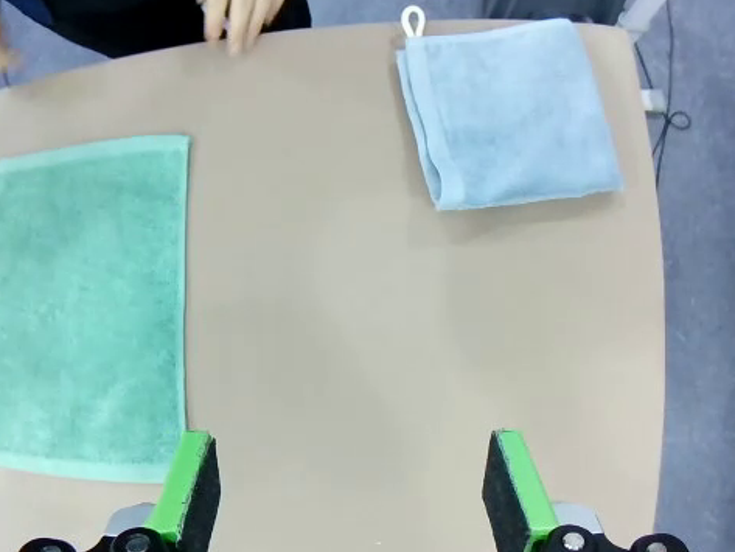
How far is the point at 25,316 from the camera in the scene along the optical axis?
1.717ft

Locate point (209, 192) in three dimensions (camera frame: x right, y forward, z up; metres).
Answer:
(-0.149, 0.517, 0.081)

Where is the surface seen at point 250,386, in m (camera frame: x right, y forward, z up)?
(-0.106, 0.502, -0.101)

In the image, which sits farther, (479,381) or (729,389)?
(729,389)

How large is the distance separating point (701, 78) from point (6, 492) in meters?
1.81

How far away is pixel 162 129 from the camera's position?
52.6 cm

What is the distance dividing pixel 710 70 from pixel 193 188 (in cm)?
154.0

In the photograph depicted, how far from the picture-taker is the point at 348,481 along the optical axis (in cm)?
49.0

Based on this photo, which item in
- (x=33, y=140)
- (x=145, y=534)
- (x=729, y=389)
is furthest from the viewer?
(x=729, y=389)

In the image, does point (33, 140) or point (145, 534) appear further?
point (33, 140)

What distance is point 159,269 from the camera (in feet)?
1.69

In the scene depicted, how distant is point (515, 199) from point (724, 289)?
1210 mm

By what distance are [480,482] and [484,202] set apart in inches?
9.75

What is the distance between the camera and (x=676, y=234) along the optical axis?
134.8cm

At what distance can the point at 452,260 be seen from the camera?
0.50 m

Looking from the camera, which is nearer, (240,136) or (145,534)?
(145,534)

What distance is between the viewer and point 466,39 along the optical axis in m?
0.50

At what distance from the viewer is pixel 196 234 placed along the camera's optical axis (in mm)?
515

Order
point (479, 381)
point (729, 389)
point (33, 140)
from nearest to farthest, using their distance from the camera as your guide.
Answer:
1. point (479, 381)
2. point (33, 140)
3. point (729, 389)

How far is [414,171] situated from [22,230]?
416 mm

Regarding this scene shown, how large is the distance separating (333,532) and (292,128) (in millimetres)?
381

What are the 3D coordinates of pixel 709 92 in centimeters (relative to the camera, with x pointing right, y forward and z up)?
(98.8, 136.0, 53.7)

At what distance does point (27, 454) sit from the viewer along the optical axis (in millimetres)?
515
